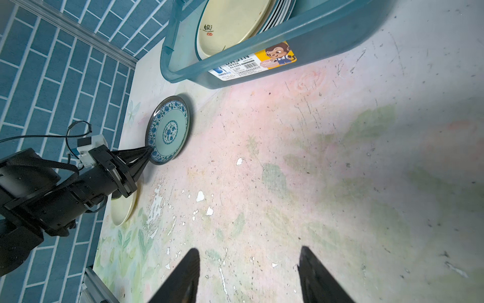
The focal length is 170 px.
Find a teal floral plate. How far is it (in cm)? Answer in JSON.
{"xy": [169, 125], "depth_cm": 41.1}
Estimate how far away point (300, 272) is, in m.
0.092
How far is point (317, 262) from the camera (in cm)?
7.9
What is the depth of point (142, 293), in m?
0.352
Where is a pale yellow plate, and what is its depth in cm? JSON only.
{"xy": [231, 19], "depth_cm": 27.8}
